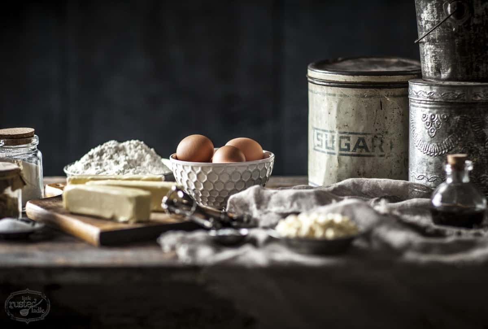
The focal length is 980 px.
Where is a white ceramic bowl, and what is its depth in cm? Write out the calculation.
Position in the image: (220, 178)
Opposite edges: (176, 181), (271, 172)
Size in the image = √((271 - 176)² + (181 - 172)²) = 95 px
True size ≈ 13.1 cm
Depth = focal length × true size / size in the image = 980 × 13.1 / 95 = 135.1 cm
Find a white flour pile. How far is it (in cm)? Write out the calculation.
Position in the image: (119, 160)
Opposite edges: (68, 167), (160, 158)
Size in the image = √((160 - 68)² + (167 - 158)²) = 92 px
True size ≈ 13.6 cm
Depth = focal length × true size / size in the image = 980 × 13.6 / 92 = 144.9 cm
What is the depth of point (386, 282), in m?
1.094
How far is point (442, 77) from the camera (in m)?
1.340
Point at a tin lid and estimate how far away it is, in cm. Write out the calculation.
Position in the image: (364, 70)
Opposite edges: (308, 72), (419, 70)
Size in the image = √((419 - 308)² + (72 - 70)²) = 111 px
True size ≈ 16.5 cm
Depth = focal length × true size / size in the image = 980 × 16.5 / 111 = 145.7 cm
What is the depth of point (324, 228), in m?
1.117
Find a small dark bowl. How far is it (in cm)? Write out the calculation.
Position in the image: (316, 244)
Opposite edges: (268, 233), (364, 233)
Size in the image = 364 - 268 = 96 px
True size ≈ 11.0 cm
Depth = focal length × true size / size in the image = 980 × 11.0 / 96 = 112.3 cm
